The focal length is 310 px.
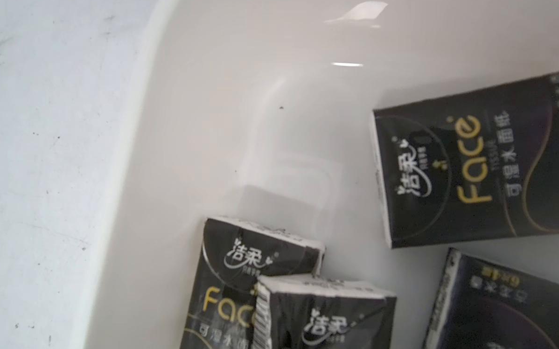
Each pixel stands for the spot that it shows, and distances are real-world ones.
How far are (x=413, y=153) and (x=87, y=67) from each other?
0.565ft

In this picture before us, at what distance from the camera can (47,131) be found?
0.179 m

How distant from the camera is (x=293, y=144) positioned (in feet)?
0.452

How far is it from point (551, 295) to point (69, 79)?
9.12 inches

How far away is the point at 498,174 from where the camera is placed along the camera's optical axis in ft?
0.317

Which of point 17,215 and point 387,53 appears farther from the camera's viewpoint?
point 17,215

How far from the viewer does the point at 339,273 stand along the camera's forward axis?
0.420 feet

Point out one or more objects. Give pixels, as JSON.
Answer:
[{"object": "storage box", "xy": [231, 57]}]

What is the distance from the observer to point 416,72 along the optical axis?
4.96 inches

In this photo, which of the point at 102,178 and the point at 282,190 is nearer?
the point at 282,190

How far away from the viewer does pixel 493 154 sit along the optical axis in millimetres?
98

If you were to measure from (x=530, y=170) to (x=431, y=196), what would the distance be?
0.028 meters

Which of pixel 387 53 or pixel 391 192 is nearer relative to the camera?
pixel 391 192

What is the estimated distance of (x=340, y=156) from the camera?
0.132 m

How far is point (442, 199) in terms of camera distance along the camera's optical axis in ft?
0.330

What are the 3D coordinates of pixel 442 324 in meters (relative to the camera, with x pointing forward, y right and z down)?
(0.102, 0.054, 0.047)

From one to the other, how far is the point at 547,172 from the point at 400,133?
0.043m

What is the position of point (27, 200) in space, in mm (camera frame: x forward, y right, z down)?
(177, -142, 14)
